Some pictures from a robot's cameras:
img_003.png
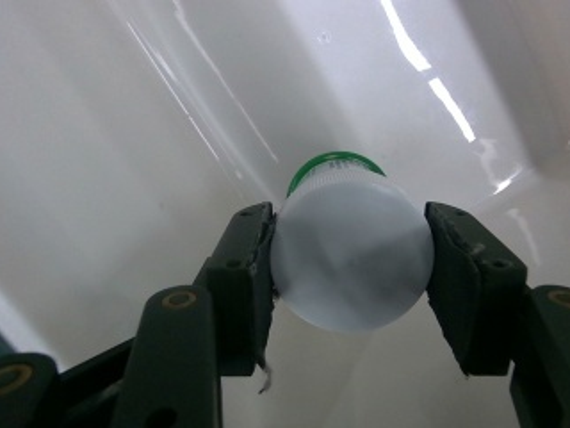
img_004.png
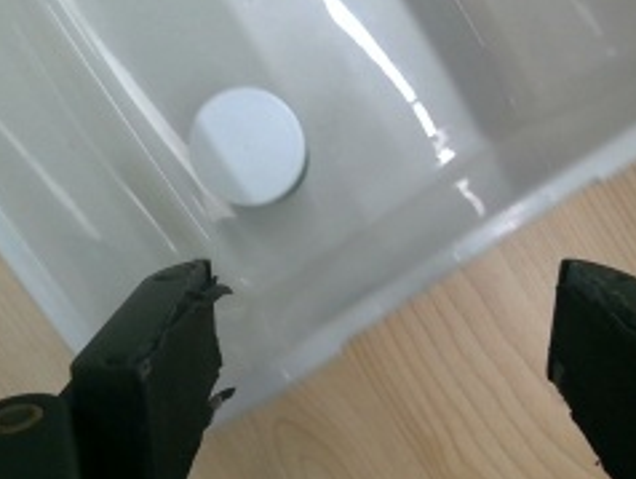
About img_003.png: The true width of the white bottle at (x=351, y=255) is 3.8cm.
